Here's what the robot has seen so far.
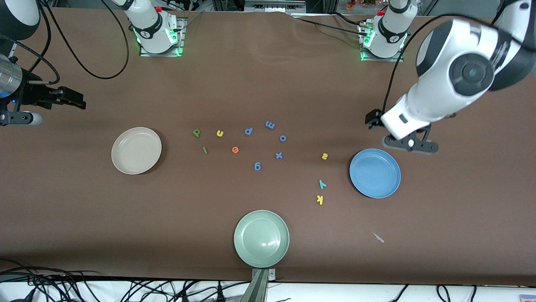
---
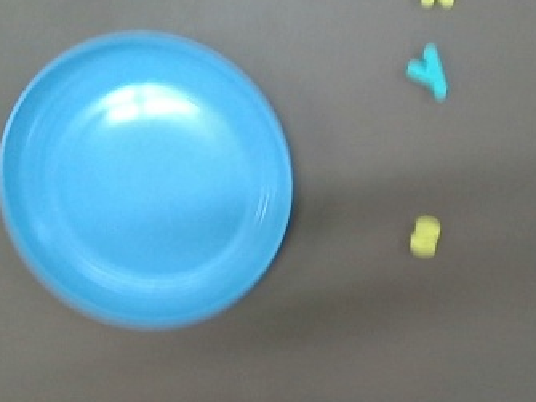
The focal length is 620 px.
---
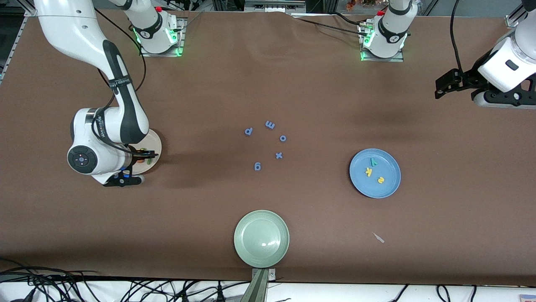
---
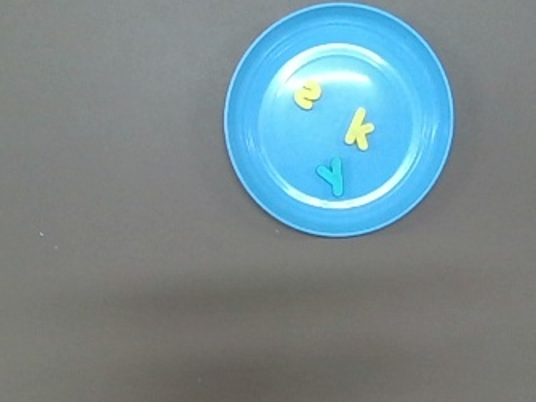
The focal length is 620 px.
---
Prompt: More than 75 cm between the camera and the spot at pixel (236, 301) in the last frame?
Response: No.

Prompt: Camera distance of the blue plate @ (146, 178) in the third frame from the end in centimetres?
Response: Measured from the camera, the blue plate @ (146, 178) in the third frame from the end is 44.0 cm away.

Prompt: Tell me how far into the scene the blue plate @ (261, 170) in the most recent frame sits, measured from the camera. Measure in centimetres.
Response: From where the picture was taken, the blue plate @ (261, 170) in the most recent frame is about 55.7 cm away.

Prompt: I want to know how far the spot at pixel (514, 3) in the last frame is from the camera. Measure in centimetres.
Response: The spot at pixel (514, 3) in the last frame appears at a camera distance of 55.5 cm.

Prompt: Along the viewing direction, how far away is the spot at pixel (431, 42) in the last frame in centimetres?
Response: Measured from the camera, the spot at pixel (431, 42) in the last frame is 55.8 cm away.

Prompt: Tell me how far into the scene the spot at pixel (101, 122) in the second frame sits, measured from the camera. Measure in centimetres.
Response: The estimated depth of the spot at pixel (101, 122) in the second frame from the camera is 43.5 cm.

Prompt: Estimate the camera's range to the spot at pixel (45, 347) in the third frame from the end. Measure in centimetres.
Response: The range from the camera to the spot at pixel (45, 347) in the third frame from the end is 46.9 cm.

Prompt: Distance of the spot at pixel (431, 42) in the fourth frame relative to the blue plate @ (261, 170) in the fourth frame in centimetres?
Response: The straight-line distance between the blue plate @ (261, 170) in the fourth frame and the spot at pixel (431, 42) in the fourth frame is 18.8 cm.

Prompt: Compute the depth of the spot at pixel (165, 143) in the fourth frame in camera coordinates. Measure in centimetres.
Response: The image puts the spot at pixel (165, 143) in the fourth frame at a depth of 56.9 cm.

